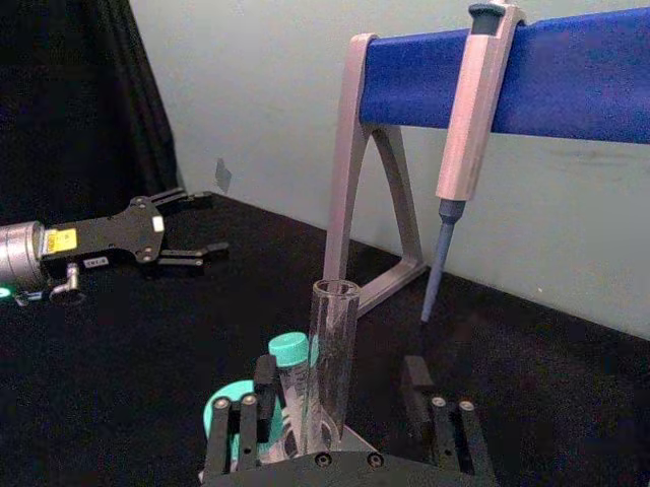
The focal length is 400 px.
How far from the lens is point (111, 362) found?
1.317 ft

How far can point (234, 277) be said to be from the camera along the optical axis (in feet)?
1.762

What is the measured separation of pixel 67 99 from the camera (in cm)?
83.2

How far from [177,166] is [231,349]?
2.314 feet

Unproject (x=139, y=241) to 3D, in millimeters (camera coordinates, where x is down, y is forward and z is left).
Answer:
(-2, 348, 160)

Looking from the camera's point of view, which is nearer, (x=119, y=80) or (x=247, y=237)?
(x=247, y=237)

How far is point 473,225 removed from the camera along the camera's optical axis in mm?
453

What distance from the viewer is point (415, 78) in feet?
1.010

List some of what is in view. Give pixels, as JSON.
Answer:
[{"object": "tube", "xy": [334, 355]}]

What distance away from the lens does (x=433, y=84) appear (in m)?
0.297

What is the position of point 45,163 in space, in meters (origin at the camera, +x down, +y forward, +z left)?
(-0.168, 0.831, 0.582)

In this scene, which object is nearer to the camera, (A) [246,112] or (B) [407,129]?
(B) [407,129]

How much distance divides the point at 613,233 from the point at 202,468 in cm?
39.2

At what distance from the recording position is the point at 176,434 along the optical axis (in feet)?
1.032

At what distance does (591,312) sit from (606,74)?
263 millimetres

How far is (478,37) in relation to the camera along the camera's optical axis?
23.6 centimetres

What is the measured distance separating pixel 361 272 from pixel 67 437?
0.347 meters

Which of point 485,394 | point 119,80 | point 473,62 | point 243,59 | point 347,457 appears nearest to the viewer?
point 347,457
